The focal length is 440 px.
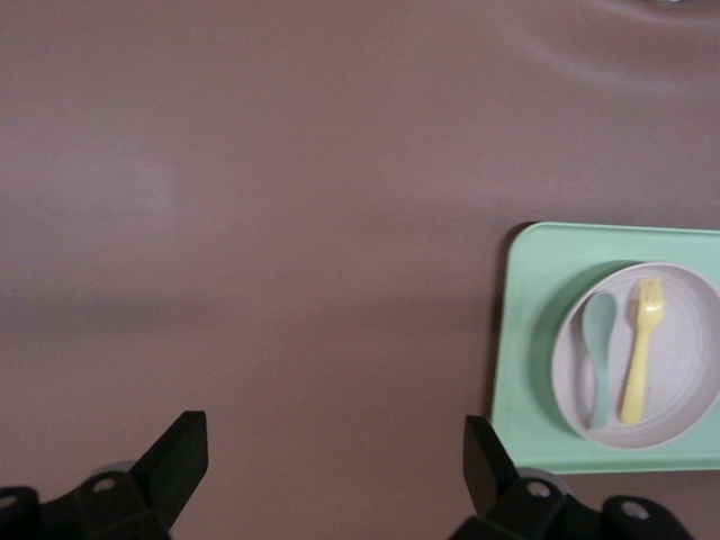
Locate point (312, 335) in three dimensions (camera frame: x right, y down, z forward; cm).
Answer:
(-4.9, 5.8, 41.7)

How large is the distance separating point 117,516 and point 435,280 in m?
0.36

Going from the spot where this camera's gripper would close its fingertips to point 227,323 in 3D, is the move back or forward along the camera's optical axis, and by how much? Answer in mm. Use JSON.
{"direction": "forward", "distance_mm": 241}

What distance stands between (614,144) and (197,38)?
39.9cm

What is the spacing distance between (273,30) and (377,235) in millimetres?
199

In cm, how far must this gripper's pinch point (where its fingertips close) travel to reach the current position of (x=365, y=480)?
31.9

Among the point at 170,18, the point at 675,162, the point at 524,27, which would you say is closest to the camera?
the point at 170,18

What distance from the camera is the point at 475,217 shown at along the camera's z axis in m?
0.42

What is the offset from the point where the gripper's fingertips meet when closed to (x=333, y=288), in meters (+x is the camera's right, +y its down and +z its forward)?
(-0.018, -0.049, 0.249)

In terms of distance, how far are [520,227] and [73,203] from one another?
1.339 feet

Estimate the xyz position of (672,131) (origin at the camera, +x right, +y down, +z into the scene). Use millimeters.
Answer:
(307, -143, 430)

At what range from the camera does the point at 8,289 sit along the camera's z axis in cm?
37.8

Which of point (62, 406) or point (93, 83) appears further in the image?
point (62, 406)

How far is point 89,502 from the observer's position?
98 mm

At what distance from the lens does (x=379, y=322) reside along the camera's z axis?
0.42 m

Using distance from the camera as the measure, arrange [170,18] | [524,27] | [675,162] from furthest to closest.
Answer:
[675,162] → [524,27] → [170,18]

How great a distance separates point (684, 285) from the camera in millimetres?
436

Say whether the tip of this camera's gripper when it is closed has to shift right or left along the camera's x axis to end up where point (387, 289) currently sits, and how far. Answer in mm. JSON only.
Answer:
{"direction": "right", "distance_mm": 33}

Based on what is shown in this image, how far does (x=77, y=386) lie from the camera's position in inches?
15.64

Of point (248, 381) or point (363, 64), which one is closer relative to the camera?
point (363, 64)

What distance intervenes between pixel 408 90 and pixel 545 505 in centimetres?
36.8

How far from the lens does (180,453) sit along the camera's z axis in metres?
0.13

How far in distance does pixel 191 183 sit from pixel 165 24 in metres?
0.13

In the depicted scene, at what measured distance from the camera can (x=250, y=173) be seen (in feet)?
1.27

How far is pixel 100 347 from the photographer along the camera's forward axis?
1.295 ft

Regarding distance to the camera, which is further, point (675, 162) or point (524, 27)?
point (675, 162)

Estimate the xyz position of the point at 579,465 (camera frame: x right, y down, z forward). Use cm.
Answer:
(23.3, 20.5, 46.5)
